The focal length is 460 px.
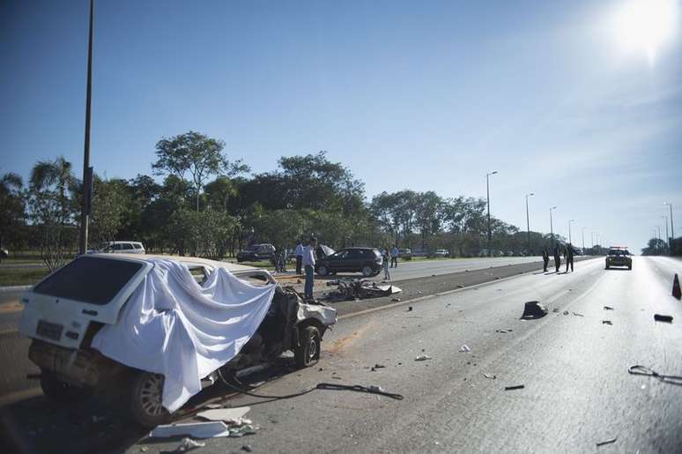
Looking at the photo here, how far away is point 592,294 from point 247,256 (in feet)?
97.0

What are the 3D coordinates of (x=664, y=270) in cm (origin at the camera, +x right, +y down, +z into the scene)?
(2519, 336, 3600)

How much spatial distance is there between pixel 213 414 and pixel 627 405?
4494 millimetres

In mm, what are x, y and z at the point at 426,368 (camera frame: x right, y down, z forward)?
(1239, 2046, 6676)

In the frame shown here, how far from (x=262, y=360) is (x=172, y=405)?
1.91 metres

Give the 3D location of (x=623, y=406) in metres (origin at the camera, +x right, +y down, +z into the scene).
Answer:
(3.10, 1.97, 5.07)

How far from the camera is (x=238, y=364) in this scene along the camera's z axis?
561 cm

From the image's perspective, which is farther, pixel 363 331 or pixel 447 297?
pixel 447 297

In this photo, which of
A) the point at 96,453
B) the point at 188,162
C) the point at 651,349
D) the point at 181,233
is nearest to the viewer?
the point at 96,453

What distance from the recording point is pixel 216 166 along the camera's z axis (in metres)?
54.6

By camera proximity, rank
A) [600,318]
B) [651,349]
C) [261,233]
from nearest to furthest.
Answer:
[651,349] → [600,318] → [261,233]

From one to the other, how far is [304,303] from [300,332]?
1.43 feet

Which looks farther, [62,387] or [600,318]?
[600,318]

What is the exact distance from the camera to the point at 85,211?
14.2m

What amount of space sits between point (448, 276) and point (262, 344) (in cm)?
2193

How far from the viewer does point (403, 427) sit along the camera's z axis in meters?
4.46

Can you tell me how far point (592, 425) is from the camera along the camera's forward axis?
14.9ft

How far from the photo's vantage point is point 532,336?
30.5ft

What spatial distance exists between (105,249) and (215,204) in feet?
108

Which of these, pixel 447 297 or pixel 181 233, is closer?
pixel 447 297

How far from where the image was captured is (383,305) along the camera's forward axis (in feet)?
45.2

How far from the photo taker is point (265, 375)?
20.5 ft

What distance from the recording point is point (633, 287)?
20375 millimetres
